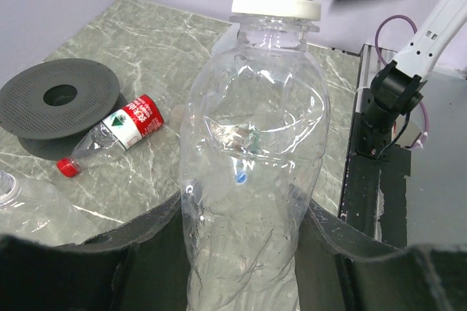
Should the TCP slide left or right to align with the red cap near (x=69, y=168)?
left
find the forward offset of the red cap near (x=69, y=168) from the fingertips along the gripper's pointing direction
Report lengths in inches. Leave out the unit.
7.6
